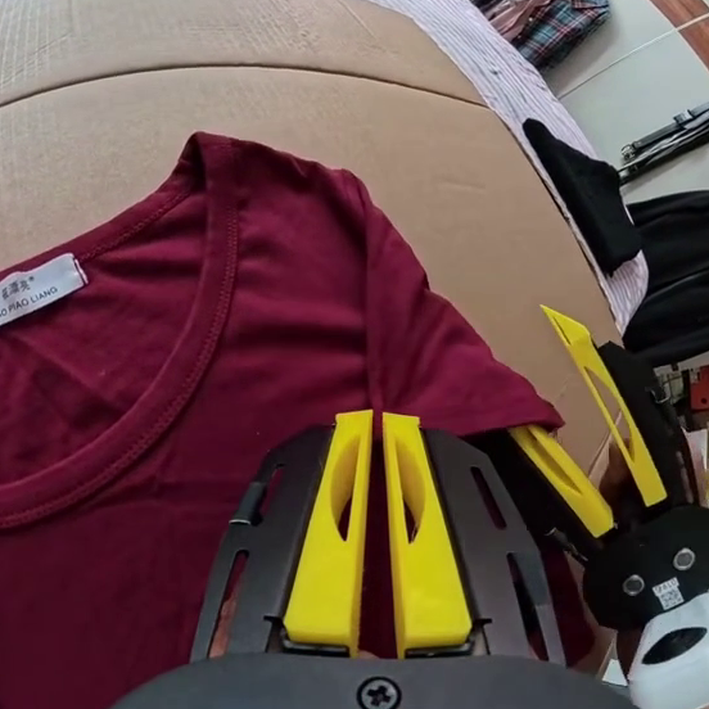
Depth of point column 516, row 210 from the viewer in cm? Answer in a sentence. Answer: The camera sees point column 516, row 210 at a depth of 51.8cm.
nearer the camera? point column 594, row 195 or point column 316, row 316
Answer in a sentence. Answer: When point column 594, row 195 and point column 316, row 316 are compared by distance to the camera, the closer is point column 316, row 316.
Ranking point column 150, row 197 and point column 89, row 402 by distance from the camera, which comes out farther? Answer in a sentence. Answer: Between point column 89, row 402 and point column 150, row 197, the one that lies farther from the camera is point column 150, row 197.
Camera distance of point column 98, row 251 in cm? Tell me briefly. Answer: The camera is separated from point column 98, row 251 by 19.7cm.
